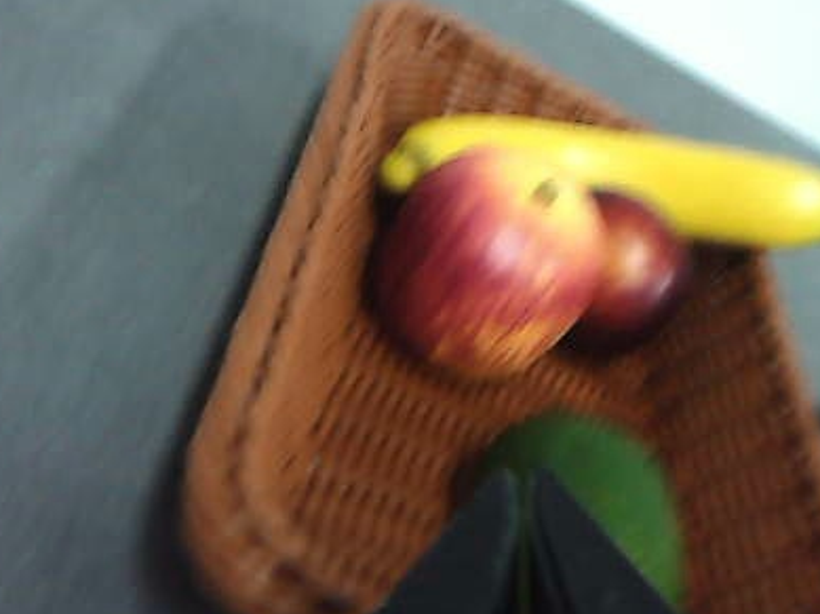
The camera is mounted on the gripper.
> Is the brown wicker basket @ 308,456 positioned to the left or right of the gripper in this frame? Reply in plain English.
Relative to my fingers, the brown wicker basket @ 308,456 is on my left.
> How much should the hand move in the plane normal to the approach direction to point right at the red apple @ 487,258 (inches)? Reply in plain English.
The alignment correction needed for the red apple @ 487,258 in the tool frame is 0.5 in to the left and 1.1 in down.
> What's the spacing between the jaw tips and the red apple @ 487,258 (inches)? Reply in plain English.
The straight-line distance between the gripper tips and the red apple @ 487,258 is 6.7 in.
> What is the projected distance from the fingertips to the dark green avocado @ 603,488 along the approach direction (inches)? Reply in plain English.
The gripper's remaining advance to be level with the dark green avocado @ 603,488 is 4.3 in.
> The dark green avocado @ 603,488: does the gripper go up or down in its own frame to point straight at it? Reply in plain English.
For pointing at the dark green avocado @ 603,488, the required vertical shift in the gripper's frame is down.
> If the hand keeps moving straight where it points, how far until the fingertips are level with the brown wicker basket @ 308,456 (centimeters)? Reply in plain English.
Looking down the gripper's axis, the fingertips are behind the brown wicker basket @ 308,456 by 12.9 cm.
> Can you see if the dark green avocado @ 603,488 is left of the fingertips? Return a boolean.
false
